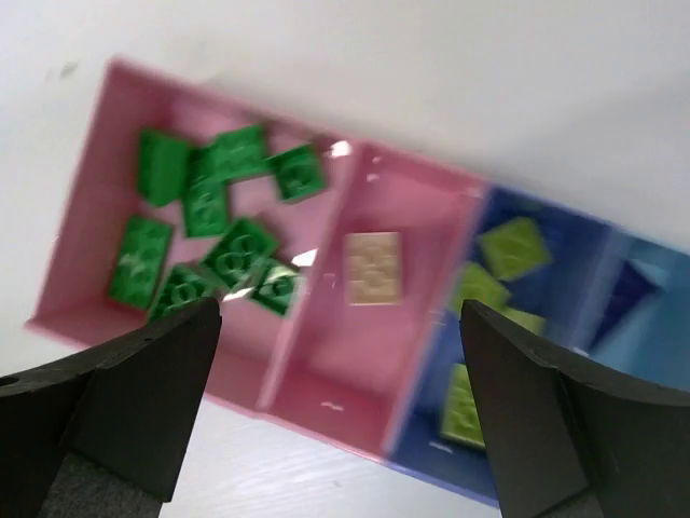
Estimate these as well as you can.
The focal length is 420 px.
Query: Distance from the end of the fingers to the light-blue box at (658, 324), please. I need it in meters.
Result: 0.230 meters
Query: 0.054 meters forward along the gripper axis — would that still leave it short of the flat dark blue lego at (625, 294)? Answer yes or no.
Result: Yes
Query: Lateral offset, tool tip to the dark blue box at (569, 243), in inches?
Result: Right: 5.4 inches
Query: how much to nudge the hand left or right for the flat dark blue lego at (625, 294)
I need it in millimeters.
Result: Right: 181 millimeters
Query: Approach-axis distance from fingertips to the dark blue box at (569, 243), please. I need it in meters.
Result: 0.092 meters
